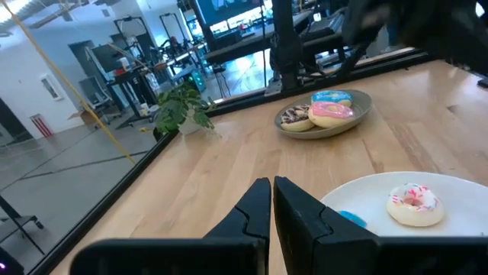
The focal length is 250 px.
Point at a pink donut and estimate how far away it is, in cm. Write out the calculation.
Position in the image: (329, 114)
Edges: (309, 114), (354, 114)
Span in the image = 354 - 309 = 45 px
Actual span ≈ 7.9 cm
Distance = focal length * actual span / span in the image = 250 * 7.9 / 45 = 43.9 cm
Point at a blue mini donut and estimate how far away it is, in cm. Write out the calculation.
Position in the image: (338, 96)
Edges: (313, 95), (352, 99)
Span in the image = sqrt((352 - 313)^2 + (99 - 95)^2) = 39 px
Actual span ≈ 7.6 cm
Distance = focal length * actual span / span in the image = 250 * 7.6 / 39 = 48.7 cm
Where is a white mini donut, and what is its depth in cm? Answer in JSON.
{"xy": [414, 205], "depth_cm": 25.3}
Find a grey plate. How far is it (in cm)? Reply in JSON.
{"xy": [361, 99], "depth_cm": 49.0}
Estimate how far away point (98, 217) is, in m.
0.477
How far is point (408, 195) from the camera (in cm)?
26.7
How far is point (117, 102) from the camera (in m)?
4.166
